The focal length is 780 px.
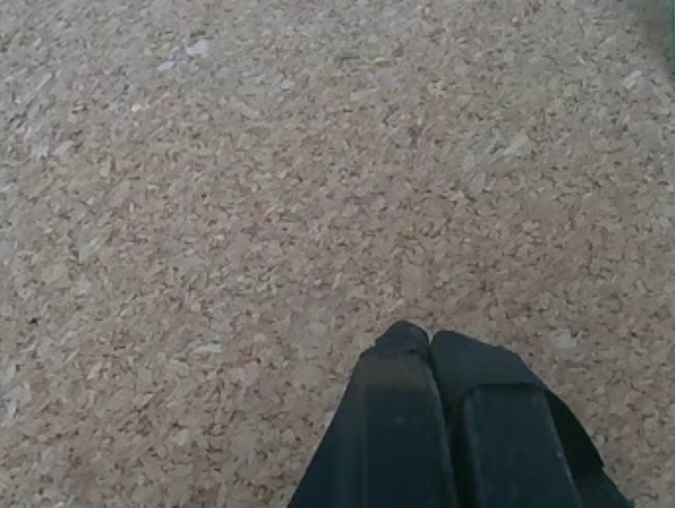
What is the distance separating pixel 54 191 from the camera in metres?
0.131

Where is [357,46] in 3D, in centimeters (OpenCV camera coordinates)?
(0.4, -3.8, 14.4)

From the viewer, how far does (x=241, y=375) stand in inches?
4.28

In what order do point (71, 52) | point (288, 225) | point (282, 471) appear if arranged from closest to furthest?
point (282, 471) → point (288, 225) → point (71, 52)

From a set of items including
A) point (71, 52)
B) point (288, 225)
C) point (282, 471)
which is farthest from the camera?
point (71, 52)

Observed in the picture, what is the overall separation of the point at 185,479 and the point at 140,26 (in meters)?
0.092

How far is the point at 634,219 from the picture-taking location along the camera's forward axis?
118 millimetres

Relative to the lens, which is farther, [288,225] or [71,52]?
[71,52]

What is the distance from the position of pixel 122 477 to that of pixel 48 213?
0.160 feet

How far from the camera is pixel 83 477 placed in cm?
10.2

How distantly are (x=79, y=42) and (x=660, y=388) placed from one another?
0.397ft

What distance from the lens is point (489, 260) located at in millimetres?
116

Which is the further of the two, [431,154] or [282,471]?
[431,154]

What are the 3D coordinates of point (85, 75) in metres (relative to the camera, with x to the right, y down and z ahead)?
(-0.047, -0.033, 0.147)

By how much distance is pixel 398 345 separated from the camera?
98 millimetres

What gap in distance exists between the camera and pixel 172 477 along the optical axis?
10.1 cm

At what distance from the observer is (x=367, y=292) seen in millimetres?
115

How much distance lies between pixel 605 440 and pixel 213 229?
0.217ft

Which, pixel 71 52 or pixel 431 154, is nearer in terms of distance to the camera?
pixel 431 154

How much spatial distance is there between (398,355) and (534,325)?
0.027 metres

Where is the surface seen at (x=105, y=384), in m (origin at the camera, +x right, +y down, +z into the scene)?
(-0.033, 0.019, 0.110)

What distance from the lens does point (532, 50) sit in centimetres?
14.0
